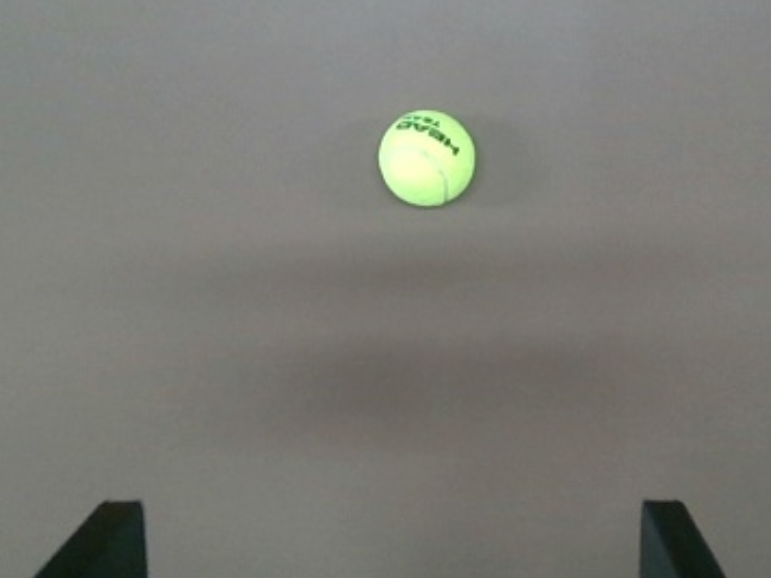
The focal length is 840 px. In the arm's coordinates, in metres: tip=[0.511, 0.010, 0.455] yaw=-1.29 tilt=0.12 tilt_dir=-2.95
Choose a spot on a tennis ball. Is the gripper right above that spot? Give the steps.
Tennis ball: at (425, 150)
Spot straight below the gripper: (439, 168)
Offset right in the picture ≈ -0.008 m
Offset up in the picture ≈ 0.012 m
Picture right, in the arm's axes = (cos(yaw), sin(yaw)) = (cos(-1.29), sin(-1.29)) = (0.277, -0.961)
Picture up, in the arm's axes = (-sin(yaw), cos(yaw)) = (0.961, 0.277)
Move = offset right × picture right + offset up × picture up = -0.008 × (0.277, -0.961) + 0.012 × (0.961, 0.277) = (0.009, 0.011) m
Target = tip + move = (0.511, 0.010) + (0.009, 0.011) = (0.520, 0.021) m
Distance to move = √(0.009² + 0.011²) = 0.014 m
Lined up (within 0.02 m)? 0.014 < 0.02, so yes
